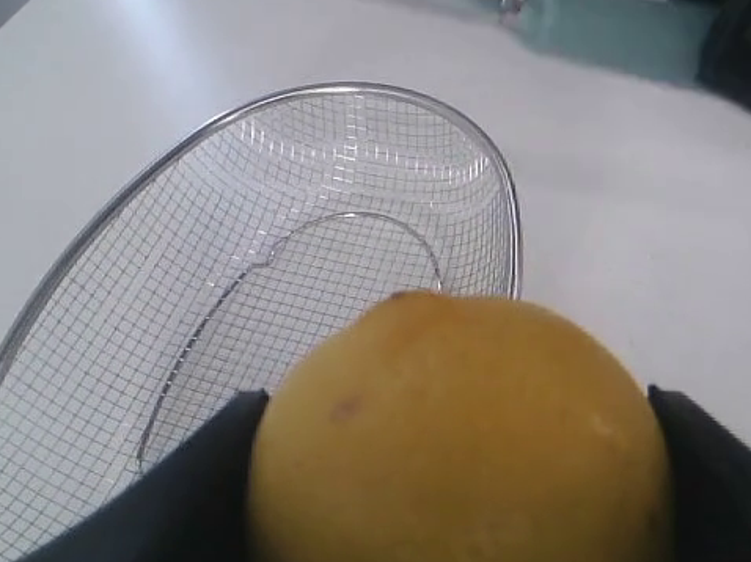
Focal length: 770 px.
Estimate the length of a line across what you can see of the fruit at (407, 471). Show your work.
Real span ≈ 5.1 cm
Edge pixels: (252, 471), (666, 471)
Span in pixels = 666 − 252 = 414 px
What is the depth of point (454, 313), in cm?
10.1
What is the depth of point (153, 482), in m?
0.09
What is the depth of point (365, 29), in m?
0.58
